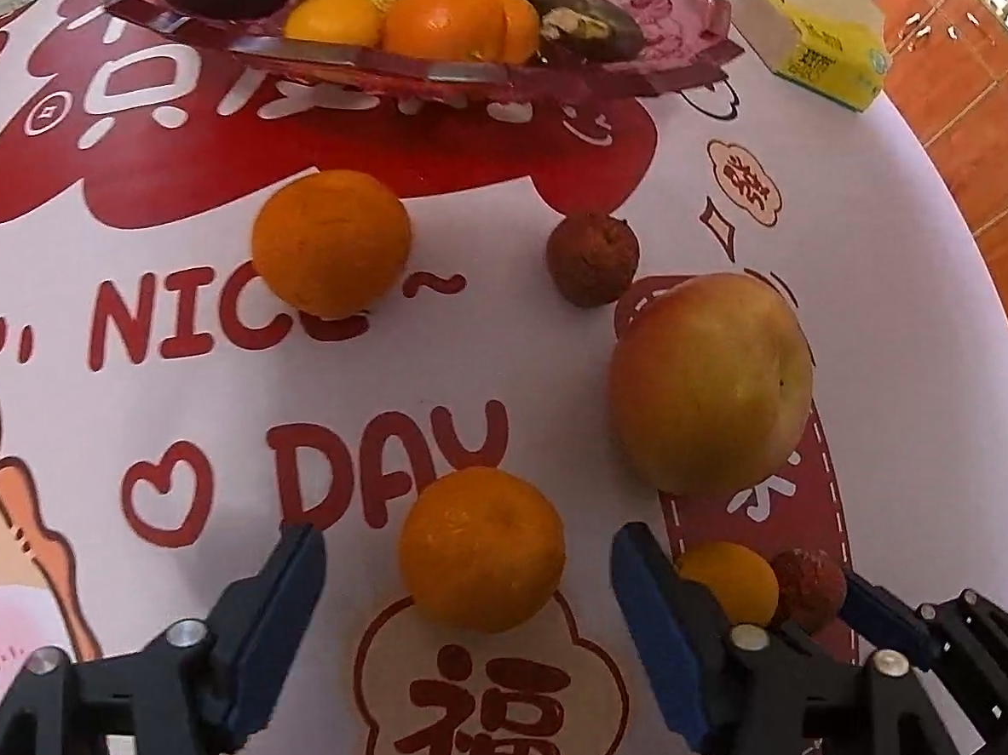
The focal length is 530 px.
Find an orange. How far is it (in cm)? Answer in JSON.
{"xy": [482, 546], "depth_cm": 11.1}
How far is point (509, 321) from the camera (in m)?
0.167
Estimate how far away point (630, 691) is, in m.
0.138
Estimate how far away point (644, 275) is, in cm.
18.7
